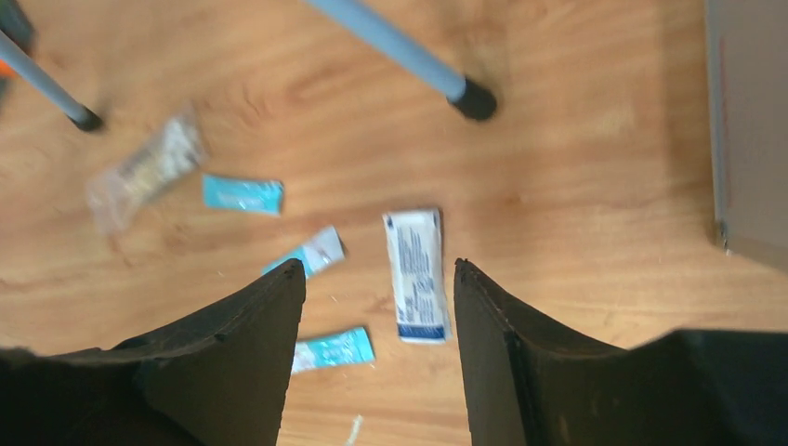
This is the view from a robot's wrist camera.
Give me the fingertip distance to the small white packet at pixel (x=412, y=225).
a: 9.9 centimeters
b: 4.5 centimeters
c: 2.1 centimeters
a
